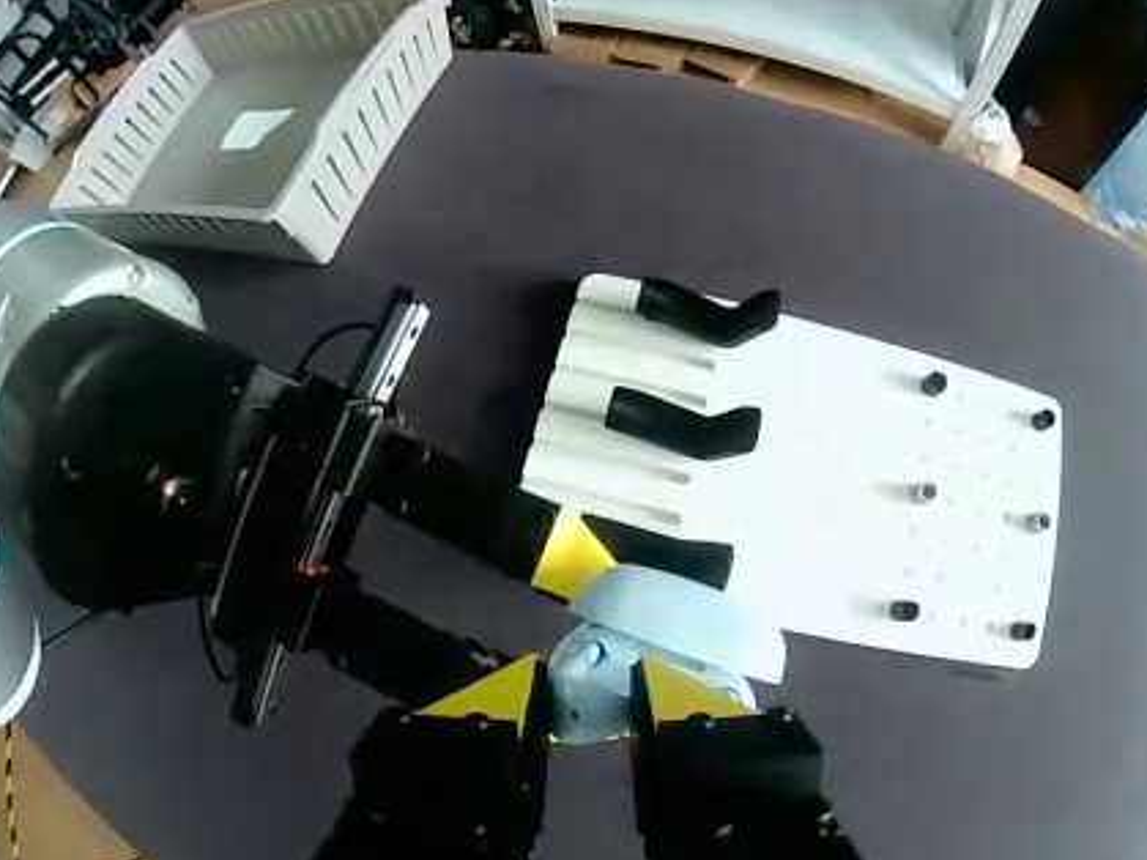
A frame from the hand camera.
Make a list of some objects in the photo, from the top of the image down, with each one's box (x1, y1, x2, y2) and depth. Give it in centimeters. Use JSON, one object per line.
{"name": "white pegboard", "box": [523, 274, 1065, 668], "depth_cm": 26.8}
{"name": "black curved handle", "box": [635, 277, 780, 348], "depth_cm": 27.3}
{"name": "black curved handle", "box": [605, 386, 761, 460], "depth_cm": 24.9}
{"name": "black curved handle", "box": [583, 515, 734, 589], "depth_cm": 23.3}

